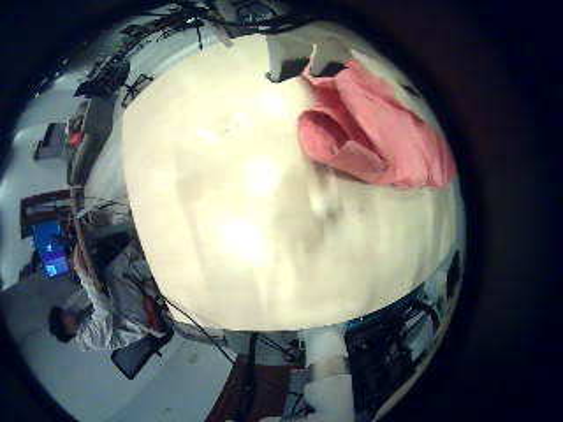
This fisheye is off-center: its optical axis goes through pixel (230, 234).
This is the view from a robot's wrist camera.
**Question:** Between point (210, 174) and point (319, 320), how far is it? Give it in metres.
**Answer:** 0.362m

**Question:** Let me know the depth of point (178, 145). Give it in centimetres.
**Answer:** 22.6cm

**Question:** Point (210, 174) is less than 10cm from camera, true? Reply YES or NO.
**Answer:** NO

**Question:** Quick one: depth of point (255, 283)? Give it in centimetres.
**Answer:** 23.7cm

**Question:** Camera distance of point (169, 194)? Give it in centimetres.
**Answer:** 25.9cm

